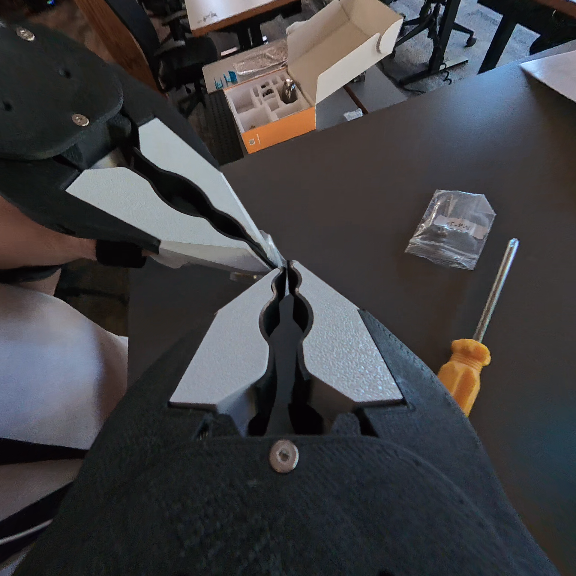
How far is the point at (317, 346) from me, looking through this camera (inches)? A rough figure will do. The camera is 3 inches from the point at (317, 346).
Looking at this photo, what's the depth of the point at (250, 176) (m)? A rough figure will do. That's 0.23 meters.
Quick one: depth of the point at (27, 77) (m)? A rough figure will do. Somewhere near 0.10 meters.
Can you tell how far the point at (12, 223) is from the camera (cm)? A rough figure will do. Close to 14 centimeters.
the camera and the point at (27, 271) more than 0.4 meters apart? no
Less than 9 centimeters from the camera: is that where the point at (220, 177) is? no
